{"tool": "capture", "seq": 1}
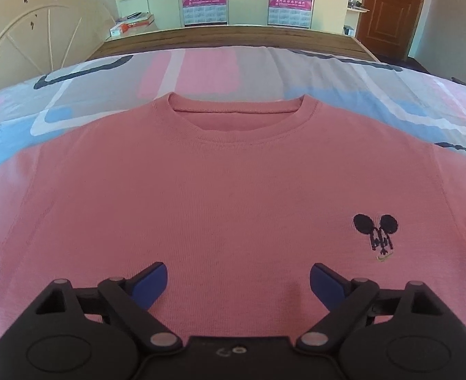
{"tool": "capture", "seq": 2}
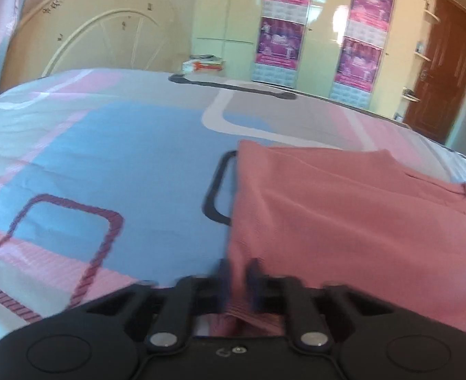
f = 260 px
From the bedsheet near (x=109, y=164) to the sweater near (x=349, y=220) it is 22.6 centimeters.
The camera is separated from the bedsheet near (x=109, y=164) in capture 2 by 22.9 centimeters.
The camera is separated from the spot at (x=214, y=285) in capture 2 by 10.3 centimeters.
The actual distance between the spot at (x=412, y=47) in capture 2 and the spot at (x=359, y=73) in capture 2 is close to 66.7 centimeters.
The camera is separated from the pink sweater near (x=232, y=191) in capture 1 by 21.9 centimeters.
